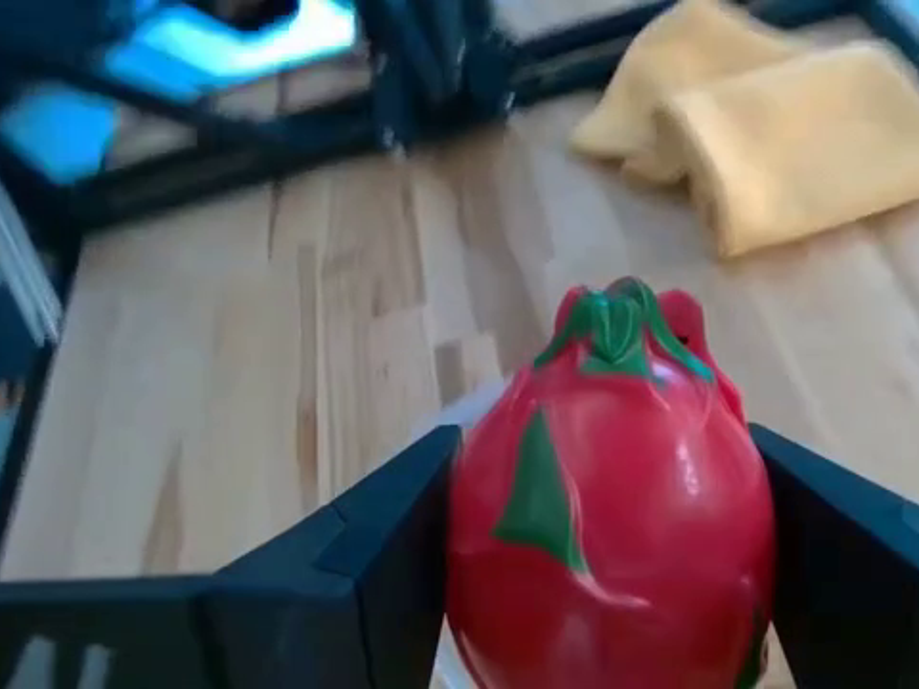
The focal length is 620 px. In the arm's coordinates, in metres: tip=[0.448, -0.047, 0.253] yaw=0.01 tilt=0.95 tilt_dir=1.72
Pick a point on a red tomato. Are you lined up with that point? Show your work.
Red tomato: at (613, 544)
Spot straight below the gripper: (605, 454)
Gap right in the image ≈ 0.003 m
Gap up in the image ≈ -0.024 m
Image right, in the arm's axes = (cos(yaw), sin(yaw)) = (cos(0.01), sin(0.01)) = (1.000, 0.010)
Image up, in the arm's axes = (-sin(yaw), cos(yaw)) = (-0.010, 1.000)
Move = gap right × image right + gap up × image up = 0.003 × (1.000, 0.010) + (-0.024) × (-0.010, 1.000) = (0.003, -0.024) m
Goal = tip + move = (0.448, -0.047) + (0.003, -0.024) = (0.451, -0.071) m
Distance to move = √(0.003² + (-0.024)²) = 0.024 m
Lined up (within 0.02 m)? 0.024 ≥ 0.02, so no
